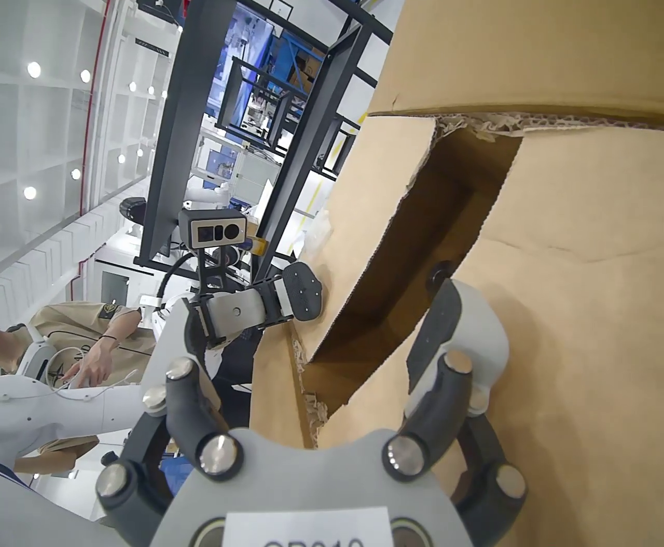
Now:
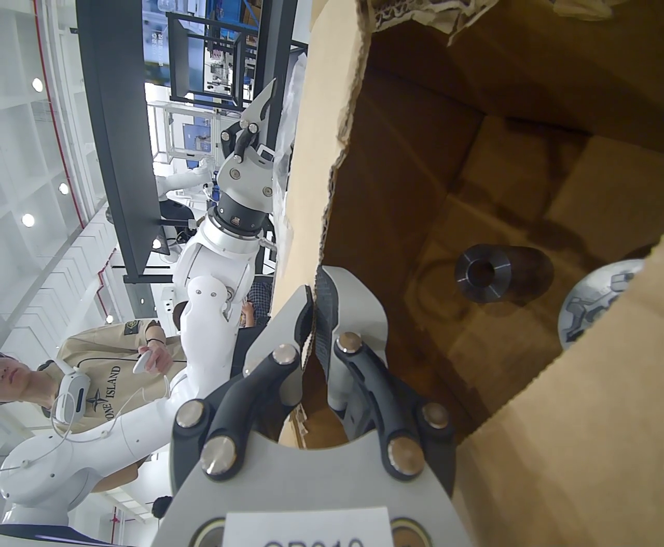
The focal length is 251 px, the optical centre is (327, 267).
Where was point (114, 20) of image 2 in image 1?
[204, 56]
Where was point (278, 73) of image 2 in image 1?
[319, 133]
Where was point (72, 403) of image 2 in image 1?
[33, 372]
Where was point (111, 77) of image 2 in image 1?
[188, 97]
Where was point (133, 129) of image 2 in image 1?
[187, 140]
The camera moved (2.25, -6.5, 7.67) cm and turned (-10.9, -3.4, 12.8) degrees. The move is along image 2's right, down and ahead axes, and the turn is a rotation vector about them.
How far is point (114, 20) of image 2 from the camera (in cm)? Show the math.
Same point in image 1: (204, 56)
Lens distortion: too large to triangulate
Depth ≈ 42.7 cm
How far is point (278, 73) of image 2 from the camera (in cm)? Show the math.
Same point in image 1: (319, 133)
Lens distortion: too large to triangulate
Depth ≈ 44.3 cm
